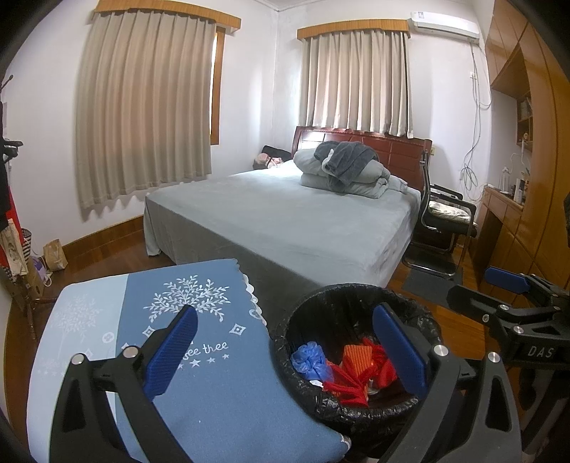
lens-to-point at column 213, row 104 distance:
7.0 ft
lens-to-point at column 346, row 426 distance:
0.7 ft
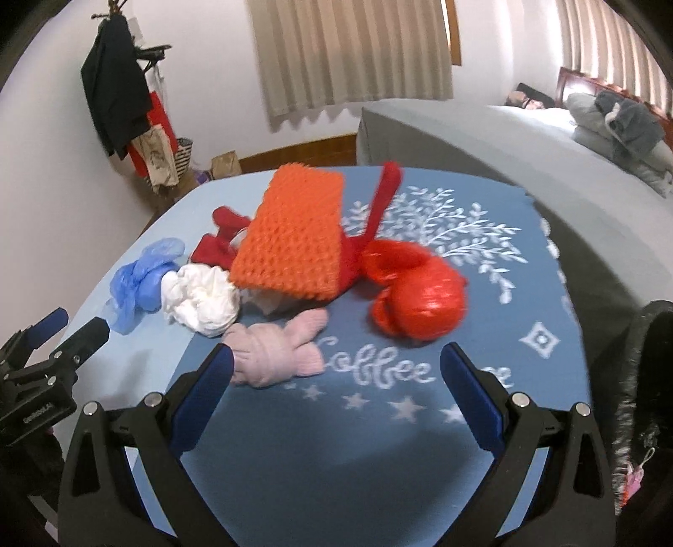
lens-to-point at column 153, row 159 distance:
3.2 ft
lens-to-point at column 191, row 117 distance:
4.9 ft
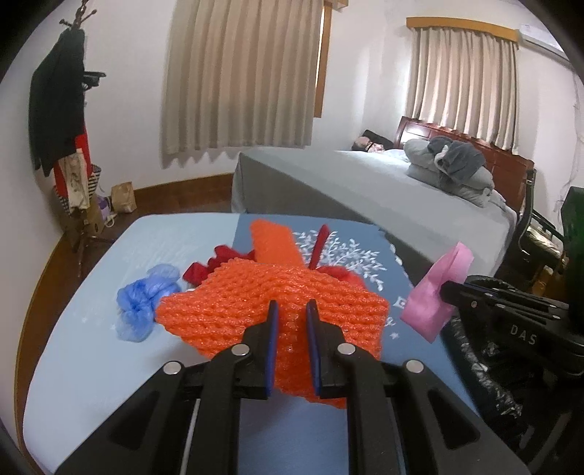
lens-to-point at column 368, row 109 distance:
8.4 ft
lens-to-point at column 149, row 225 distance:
1.4 ft
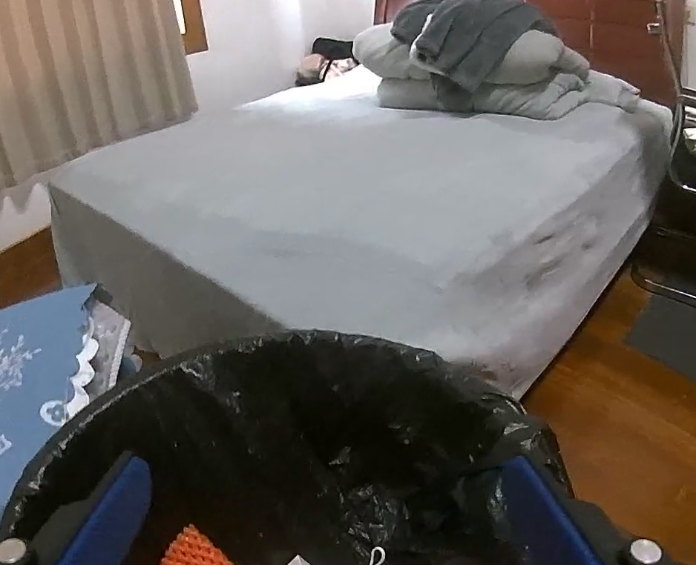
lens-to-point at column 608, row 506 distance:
2.1 ft
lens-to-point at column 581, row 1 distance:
5.3 ft
